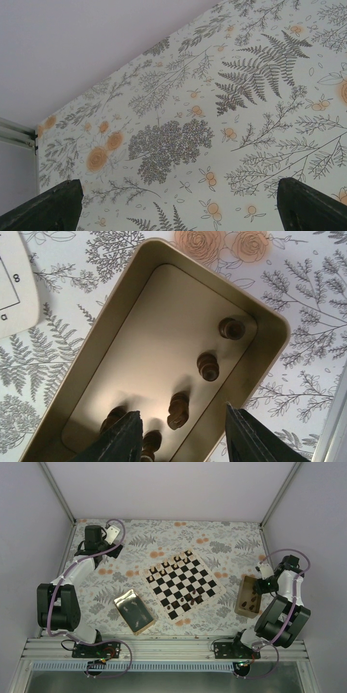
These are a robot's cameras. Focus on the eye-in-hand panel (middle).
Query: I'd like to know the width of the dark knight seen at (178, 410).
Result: Approximately 0.016 m.
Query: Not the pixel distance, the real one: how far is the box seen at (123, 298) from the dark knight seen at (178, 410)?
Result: Around 0.088 m.
